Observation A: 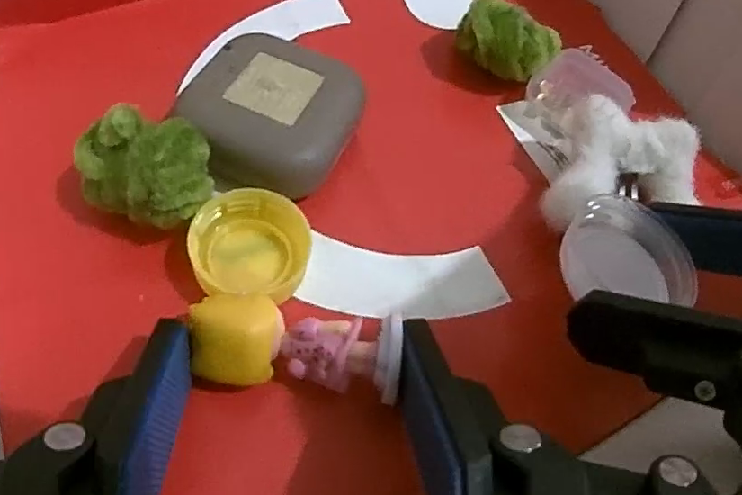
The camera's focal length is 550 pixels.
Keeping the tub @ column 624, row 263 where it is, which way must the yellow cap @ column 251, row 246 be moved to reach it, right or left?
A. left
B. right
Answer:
B
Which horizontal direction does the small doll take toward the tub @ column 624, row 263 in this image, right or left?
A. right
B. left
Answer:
A
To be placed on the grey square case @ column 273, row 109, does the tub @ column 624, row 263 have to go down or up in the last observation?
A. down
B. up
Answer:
B
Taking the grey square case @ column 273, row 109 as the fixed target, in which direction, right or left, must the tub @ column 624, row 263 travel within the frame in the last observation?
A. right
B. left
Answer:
B
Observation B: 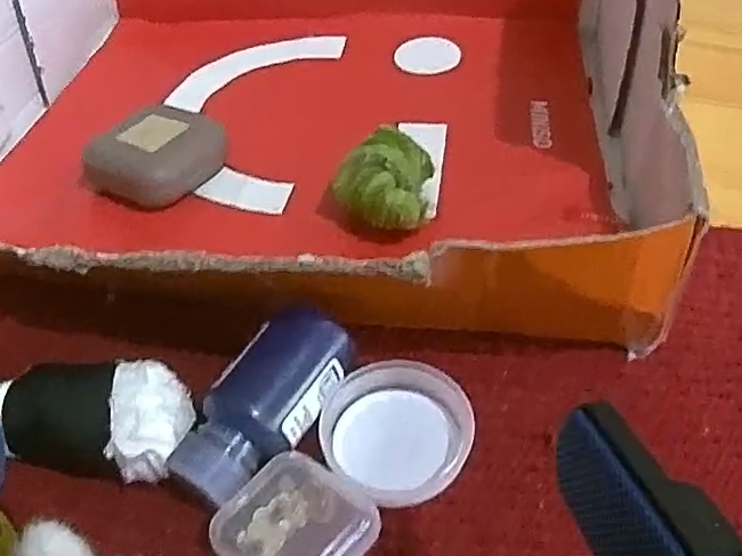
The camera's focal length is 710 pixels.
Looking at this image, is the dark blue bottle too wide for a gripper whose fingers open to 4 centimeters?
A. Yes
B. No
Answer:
B
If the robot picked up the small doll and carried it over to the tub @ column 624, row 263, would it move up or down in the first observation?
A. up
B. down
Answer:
A
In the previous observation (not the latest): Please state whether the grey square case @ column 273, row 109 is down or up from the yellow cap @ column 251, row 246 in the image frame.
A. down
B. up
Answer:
B
